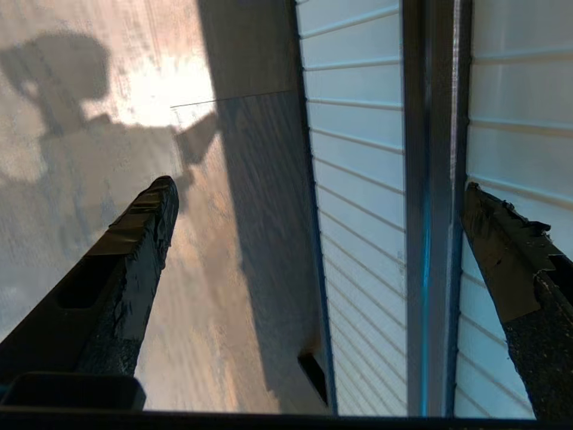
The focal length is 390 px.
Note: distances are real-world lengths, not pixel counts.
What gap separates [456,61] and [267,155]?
0.285 m

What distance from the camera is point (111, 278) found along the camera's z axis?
0.083 m

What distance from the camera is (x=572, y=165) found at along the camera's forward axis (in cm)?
10.9

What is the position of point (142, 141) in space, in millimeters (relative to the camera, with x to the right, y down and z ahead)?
(-133, -67, 354)

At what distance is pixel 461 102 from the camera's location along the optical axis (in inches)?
5.30

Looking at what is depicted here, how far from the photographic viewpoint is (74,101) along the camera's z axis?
1.068 feet

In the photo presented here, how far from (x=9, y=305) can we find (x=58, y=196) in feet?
0.375

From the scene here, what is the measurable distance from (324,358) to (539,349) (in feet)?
1.019

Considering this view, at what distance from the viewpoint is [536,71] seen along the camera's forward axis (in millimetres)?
112

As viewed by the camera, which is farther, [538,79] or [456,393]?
[456,393]

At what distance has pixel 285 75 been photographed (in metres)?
0.384

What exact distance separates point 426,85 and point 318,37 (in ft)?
0.394

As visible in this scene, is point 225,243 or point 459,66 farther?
point 225,243

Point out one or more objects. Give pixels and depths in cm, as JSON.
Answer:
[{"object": "black bar handle", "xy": [431, 179], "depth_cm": 15.1}]

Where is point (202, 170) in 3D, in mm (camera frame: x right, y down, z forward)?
(-84, -44, 382)

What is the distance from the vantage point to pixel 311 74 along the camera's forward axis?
0.262 metres

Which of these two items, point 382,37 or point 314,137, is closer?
point 382,37

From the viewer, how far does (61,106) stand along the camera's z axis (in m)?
0.323
